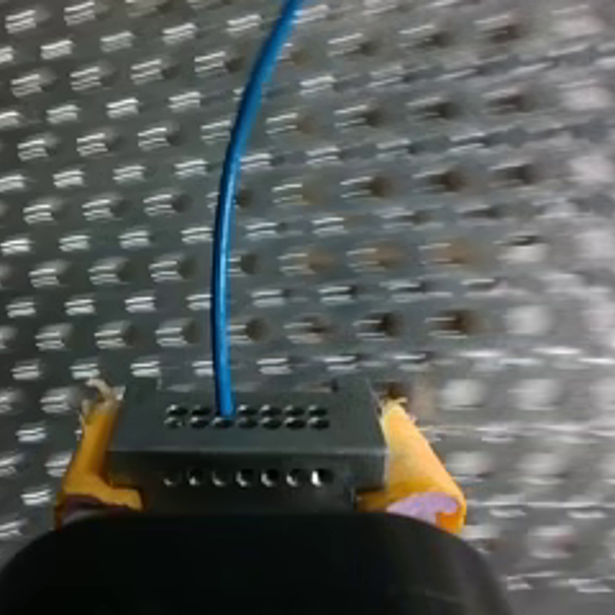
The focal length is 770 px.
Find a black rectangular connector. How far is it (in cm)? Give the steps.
Position in the image: (280, 457)
Opposite edges: (108, 445), (385, 445)
Size in the image = 385 - 108 = 277 px
True size ≈ 4.2 cm
Distance from the camera = focal length * true size / size in the image = 770 * 4.2 / 277 = 11.7 cm
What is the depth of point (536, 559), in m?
0.209
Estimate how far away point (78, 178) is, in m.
0.239
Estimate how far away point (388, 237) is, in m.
0.218
